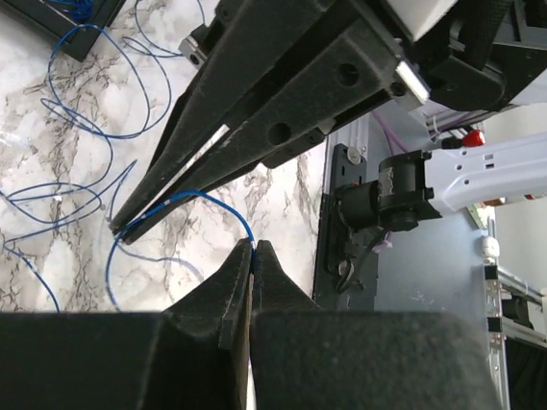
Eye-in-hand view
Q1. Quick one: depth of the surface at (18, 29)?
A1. About 32.5cm.

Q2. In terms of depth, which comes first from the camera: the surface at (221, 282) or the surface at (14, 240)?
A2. The surface at (221, 282), I think.

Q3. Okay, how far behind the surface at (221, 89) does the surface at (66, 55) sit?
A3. About 21.3cm.

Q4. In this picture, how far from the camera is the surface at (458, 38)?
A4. I'd say 18.9cm.

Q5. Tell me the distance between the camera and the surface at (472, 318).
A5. Maybe 75.0cm.

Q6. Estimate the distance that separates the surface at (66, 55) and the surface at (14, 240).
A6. Best guess: 17.7cm.

